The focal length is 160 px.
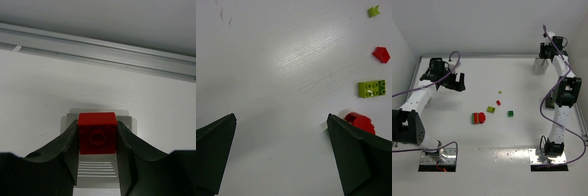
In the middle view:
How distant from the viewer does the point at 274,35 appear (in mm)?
283

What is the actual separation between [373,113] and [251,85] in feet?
0.865

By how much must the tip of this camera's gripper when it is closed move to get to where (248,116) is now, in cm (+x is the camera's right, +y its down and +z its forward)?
(-7.2, 1.6, 14.4)

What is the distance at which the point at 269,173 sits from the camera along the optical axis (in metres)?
0.317

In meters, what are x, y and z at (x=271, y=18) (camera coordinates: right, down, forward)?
(-0.040, -0.140, 0.278)

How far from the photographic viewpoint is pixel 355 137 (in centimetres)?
9.1

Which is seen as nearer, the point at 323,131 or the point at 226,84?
the point at 226,84

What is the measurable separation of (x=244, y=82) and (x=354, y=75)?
8.57 inches

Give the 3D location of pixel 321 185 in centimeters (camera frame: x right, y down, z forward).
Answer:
(6.0, 18.9, 34.7)

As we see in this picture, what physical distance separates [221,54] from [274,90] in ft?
0.362

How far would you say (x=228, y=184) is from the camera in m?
0.301

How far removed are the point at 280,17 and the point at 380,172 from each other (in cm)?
28.3

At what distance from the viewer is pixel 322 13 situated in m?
0.297

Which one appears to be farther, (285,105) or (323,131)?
(323,131)

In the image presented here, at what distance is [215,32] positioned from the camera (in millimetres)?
261

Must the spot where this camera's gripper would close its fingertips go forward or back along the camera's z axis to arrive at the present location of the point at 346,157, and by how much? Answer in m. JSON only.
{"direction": "back", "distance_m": 0.044}

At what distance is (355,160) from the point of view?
9.1 centimetres

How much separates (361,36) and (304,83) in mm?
148

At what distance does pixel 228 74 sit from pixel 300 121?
0.160m

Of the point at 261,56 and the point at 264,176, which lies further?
the point at 264,176

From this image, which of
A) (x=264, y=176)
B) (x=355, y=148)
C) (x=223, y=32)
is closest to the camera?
(x=355, y=148)

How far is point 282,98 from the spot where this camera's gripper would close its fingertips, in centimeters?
15.5

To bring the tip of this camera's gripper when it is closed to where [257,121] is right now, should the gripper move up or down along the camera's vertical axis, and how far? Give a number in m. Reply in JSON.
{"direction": "down", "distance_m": 0.025}

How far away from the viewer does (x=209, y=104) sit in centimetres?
27.4

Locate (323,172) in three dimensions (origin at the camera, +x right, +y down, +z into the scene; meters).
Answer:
(0.063, 0.159, 0.343)

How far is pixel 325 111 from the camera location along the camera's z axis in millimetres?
325

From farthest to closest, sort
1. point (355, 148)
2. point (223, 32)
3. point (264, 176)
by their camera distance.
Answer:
1. point (264, 176)
2. point (223, 32)
3. point (355, 148)
